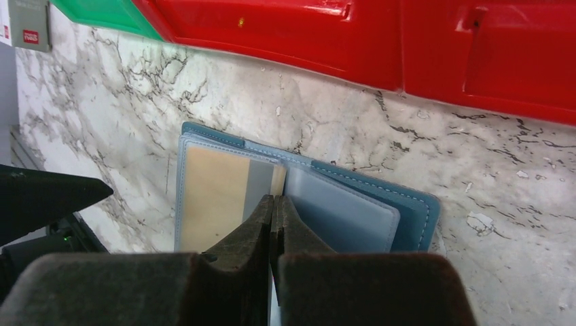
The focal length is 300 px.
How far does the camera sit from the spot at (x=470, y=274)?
Depth: 10.8 centimeters.
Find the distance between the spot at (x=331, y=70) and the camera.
The spot at (x=331, y=70) sits about 9.4 centimeters away.
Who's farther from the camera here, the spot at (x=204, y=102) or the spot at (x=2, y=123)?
The spot at (x=2, y=123), by depth.
